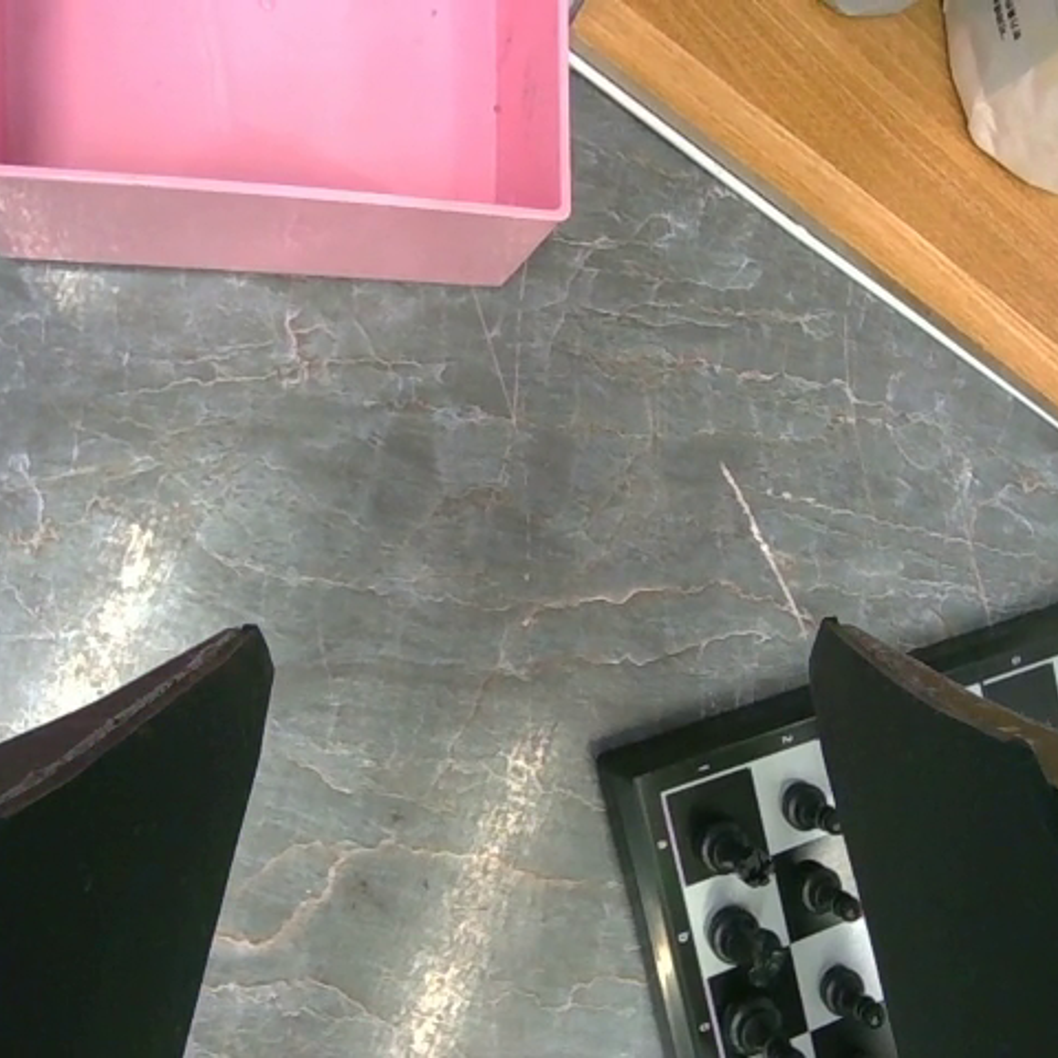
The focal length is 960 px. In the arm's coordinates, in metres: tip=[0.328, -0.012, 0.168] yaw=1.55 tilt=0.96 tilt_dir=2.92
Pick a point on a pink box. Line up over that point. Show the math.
Pink box: at (318, 137)
Going straight down, the gripper lands at: (405, 613)
Offset right in the picture ~ -0.029 m
Offset up in the picture ~ 0.147 m
Picture right, in the arm's axes = (cos(yaw), sin(yaw)) = (cos(1.55), sin(1.55)) = (0.021, 1.000)
Picture up, in the arm's axes = (-sin(yaw), cos(yaw)) = (-1.000, 0.021)
Move = offset right * picture right + offset up * picture up = -0.029 * (0.021, 1.000) + 0.147 * (-1.000, 0.021) = (-0.148, -0.026) m
Goal = tip + move = (0.328, -0.012) + (-0.148, -0.026) = (0.180, -0.038) m
Length of the move = sqrt((-0.148)**2 + (-0.026)**2) = 0.150 m
Lined up before moving (within 0.02 m)? 0.150 >= 0.02, so no
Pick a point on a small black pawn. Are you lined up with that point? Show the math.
Small black pawn: at (825, 898)
Going straight down, the gripper lands at: (405, 613)
Offset right in the picture ~ 0.136 m
Offset up in the picture ~ -0.094 m
Picture right, in the arm's axes = (cos(yaw), sin(yaw)) = (cos(1.55), sin(1.55)) = (0.021, 1.000)
Picture up, in the arm's axes = (-sin(yaw), cos(yaw)) = (-1.000, 0.021)
Move = offset right * picture right + offset up * picture up = 0.136 * (0.021, 1.000) + (-0.094) * (-1.000, 0.021) = (0.097, 0.134) m
Goal = tip + move = (0.328, -0.012) + (0.097, 0.134) = (0.425, 0.122) m
Length of the move = sqrt(0.097**2 + 0.134**2) = 0.165 m
Lined up (within 0.02 m)? 0.165 >= 0.02, so no
